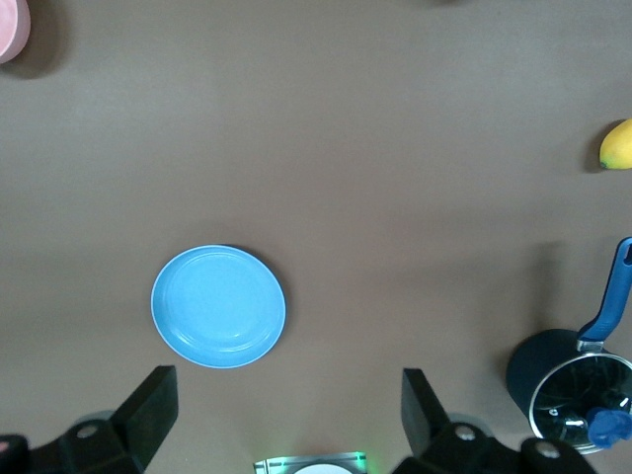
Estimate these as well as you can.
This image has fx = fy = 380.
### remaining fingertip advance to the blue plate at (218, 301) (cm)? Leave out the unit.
41

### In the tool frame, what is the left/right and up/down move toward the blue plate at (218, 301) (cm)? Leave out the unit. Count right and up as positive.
[-14, -8]

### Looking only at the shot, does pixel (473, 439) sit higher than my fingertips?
no

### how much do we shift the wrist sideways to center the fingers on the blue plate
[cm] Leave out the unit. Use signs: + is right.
-14

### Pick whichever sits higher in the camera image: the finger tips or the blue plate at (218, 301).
the blue plate at (218, 301)

